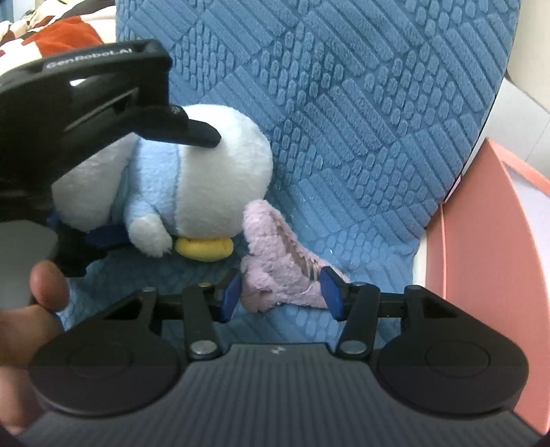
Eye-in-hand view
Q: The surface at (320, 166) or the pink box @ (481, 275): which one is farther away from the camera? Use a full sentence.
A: In terms of distance to the camera, between the surface at (320, 166) and the pink box @ (481, 275) the larger belongs to the surface at (320, 166).
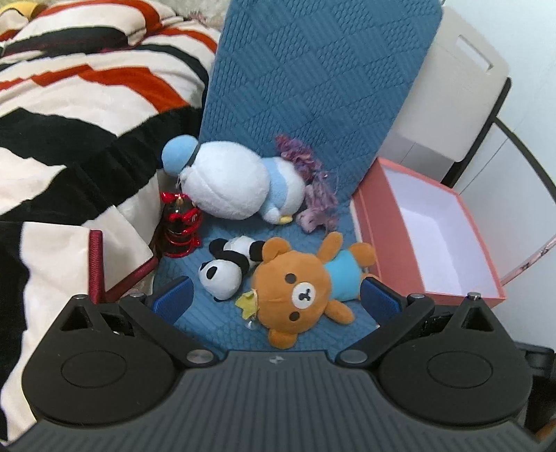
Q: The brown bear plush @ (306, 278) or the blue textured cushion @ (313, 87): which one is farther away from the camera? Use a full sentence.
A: In terms of distance to the camera, between the brown bear plush @ (306, 278) and the blue textured cushion @ (313, 87) the larger belongs to the blue textured cushion.
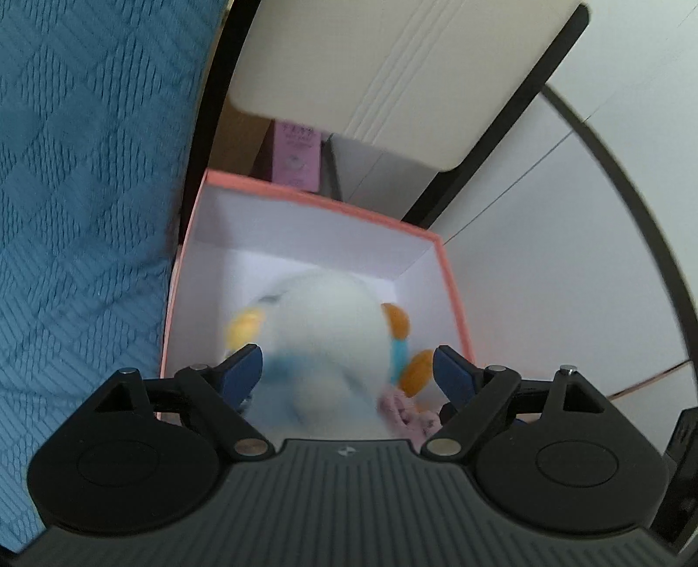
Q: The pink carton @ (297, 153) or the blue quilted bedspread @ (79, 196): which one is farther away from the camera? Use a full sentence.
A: In terms of distance to the camera, between the pink carton @ (297, 153) and the blue quilted bedspread @ (79, 196) the larger belongs to the pink carton.
